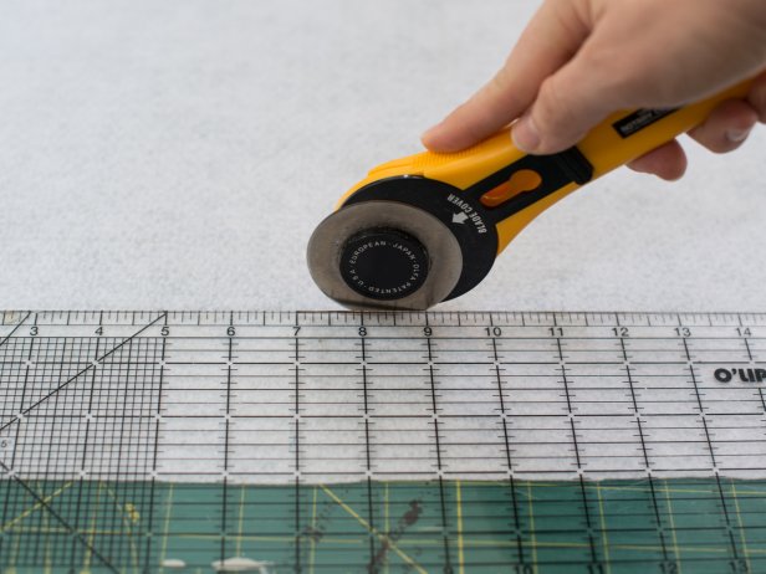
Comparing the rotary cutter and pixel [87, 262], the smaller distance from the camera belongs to the rotary cutter.
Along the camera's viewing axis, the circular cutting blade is 40.3 centimeters out.
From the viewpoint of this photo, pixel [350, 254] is 40.5 centimeters away.
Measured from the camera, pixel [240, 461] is 40.7 centimeters away.
